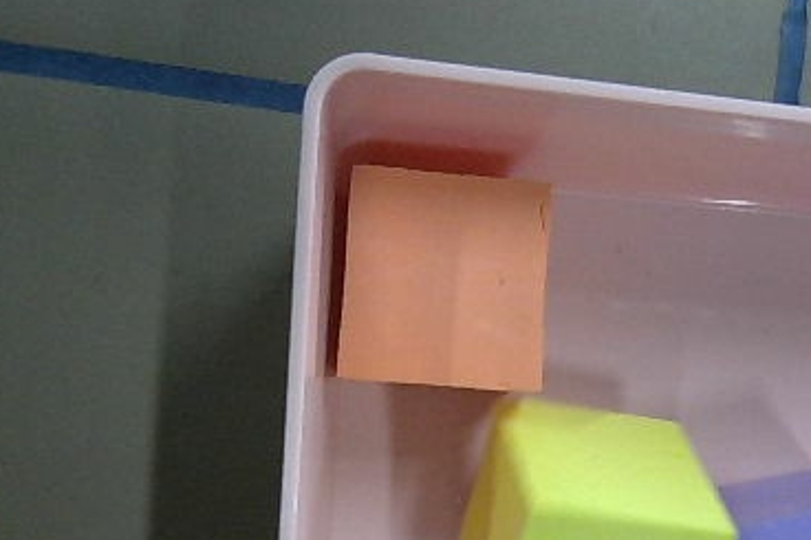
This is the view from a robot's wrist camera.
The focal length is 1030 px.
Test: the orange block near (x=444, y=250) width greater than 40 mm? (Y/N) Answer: Y
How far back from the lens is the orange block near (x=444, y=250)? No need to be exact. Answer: 304 mm from the camera.
